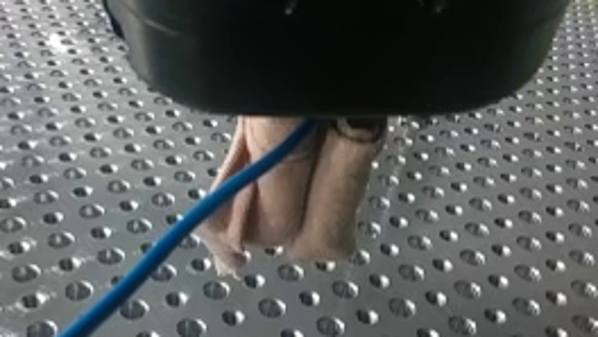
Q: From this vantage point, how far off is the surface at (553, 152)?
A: 352 mm
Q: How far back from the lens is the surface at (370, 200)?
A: 291 mm
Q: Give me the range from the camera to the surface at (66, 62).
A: 370 mm
